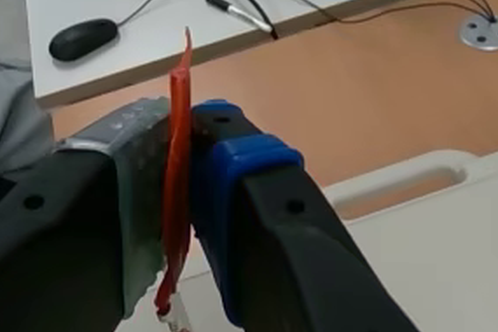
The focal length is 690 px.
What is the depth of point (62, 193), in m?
0.09
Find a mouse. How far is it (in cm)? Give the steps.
Pixel: (79, 39)
Edges: (51, 55), (114, 23)
Size in pixels = √((114 − 51)² + (55 − 23)²) = 71 px
Actual size ≈ 10.4 cm
Depth = focal length × actual size ÷ size in pixels = 690 × 10.4 ÷ 71 = 101.1 cm
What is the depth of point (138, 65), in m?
0.98
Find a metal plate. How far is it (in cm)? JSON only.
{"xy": [479, 34], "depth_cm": 93.3}
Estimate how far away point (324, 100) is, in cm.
89.0
